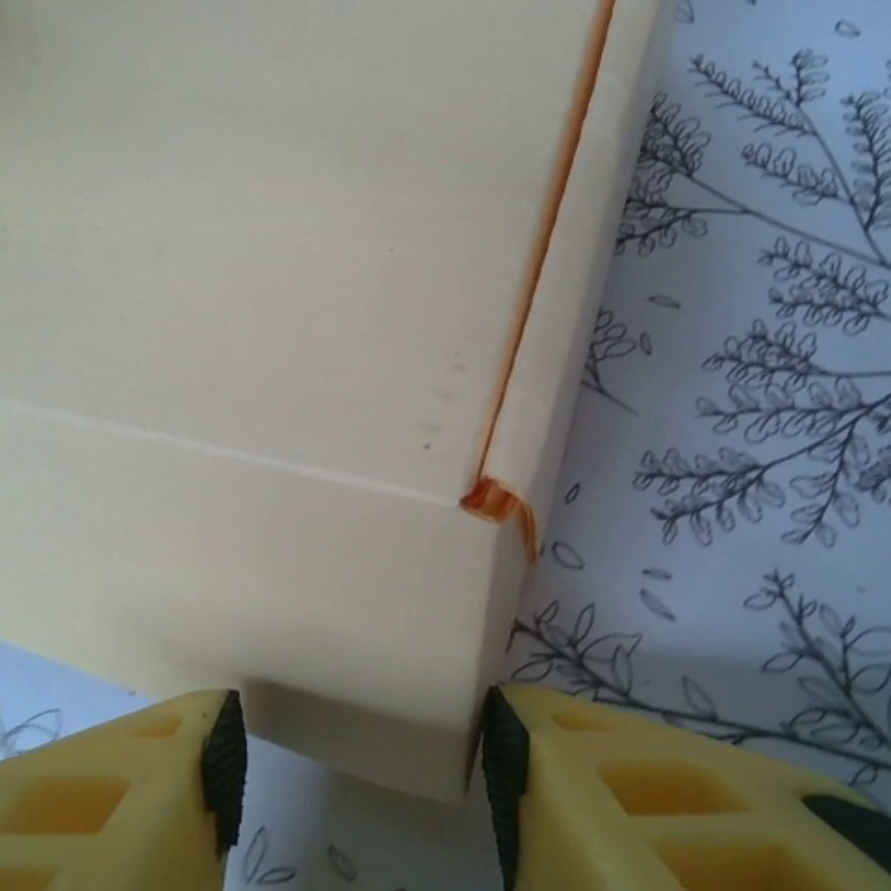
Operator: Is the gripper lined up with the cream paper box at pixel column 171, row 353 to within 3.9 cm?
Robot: no
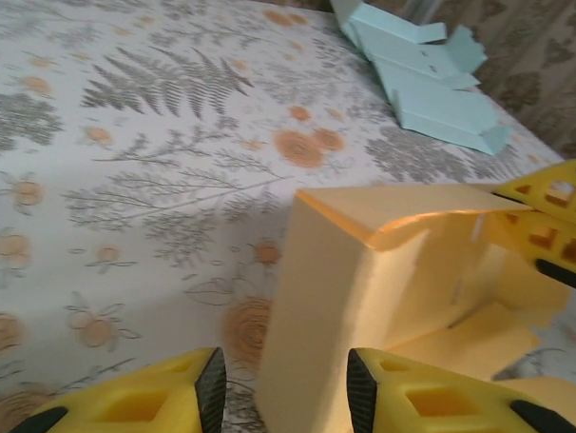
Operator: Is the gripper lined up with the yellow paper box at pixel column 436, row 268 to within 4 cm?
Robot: no
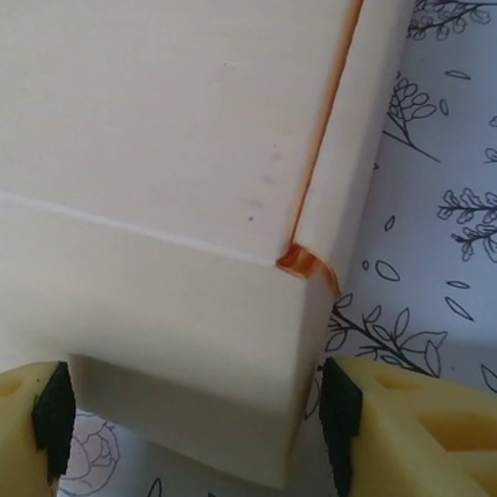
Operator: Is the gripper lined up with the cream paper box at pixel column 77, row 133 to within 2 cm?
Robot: no
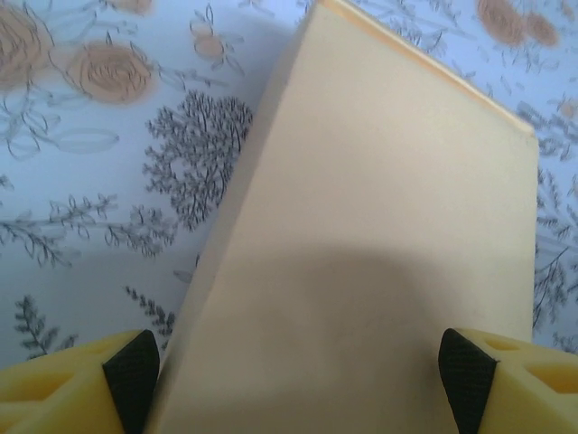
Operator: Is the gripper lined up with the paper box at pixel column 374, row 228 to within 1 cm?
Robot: no
